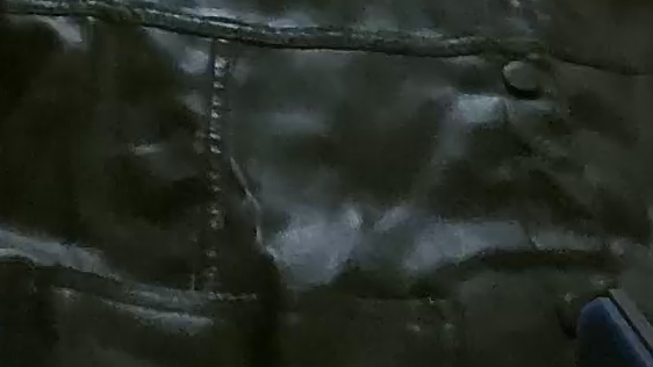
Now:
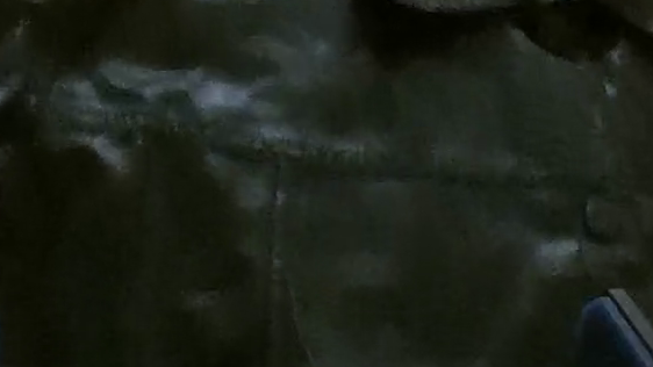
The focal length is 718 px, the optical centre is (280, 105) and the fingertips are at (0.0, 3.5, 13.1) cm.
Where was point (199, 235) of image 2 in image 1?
[144, 95]
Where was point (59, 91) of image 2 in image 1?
out of view
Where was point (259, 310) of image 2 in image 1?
[200, 155]
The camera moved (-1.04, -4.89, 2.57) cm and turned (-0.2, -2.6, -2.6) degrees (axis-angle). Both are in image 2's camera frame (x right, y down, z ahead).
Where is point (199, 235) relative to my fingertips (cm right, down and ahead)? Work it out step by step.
Match in image 1: (144, 95)
Lens distortion: small
With the camera's turn undone = (144, 95) rotated by (0.2, 2.6, 2.6) degrees = (178, 87)
Disparity in y = 87 − 235 = -148 px
Pixels from centre = 87 − 105 = -18 px
Depth = (focal length × move down − pixels from centre × move ahead) ÷ disparity = (718 × (-4.89) − (-18) × 2.57) ÷ (-148) = (-3511.02 − (-46.26)) ÷ (-148) = -3464.76 ÷ (-148) = 23.4 cm
Right of the camera = (x − centre x) × depth ÷ focal length = (199 − 280) × 23.4 ÷ 718 = -2.6 cm
Down from the camera = (y − centre y) × depth ÷ focal length = (235 − 105) × 23.4 ÷ 718 = 4.2 cm
Offset = (right, down, depth) − fingertips = (-2.6, 4.2, 23.4) − (0.0, 3.5, 13.1) = (-2.6, 0.7, 10.3) cm
Between the fingers? no
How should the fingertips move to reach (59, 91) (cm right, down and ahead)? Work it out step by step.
Match in image 1: out of view, so can't triangulate
Estimated depth ≈ 24.8 cm
Right of the camera ≈ -7.9 cm
Down from the camera ≈ -0.5 cm
Offset = (right, down, depth) − fingertips = (-7.9, -0.5, 24.8) − (0.0, 3.5, 13.1) = (-7.9, -4.0, 11.7) cm
Between the fingers? no
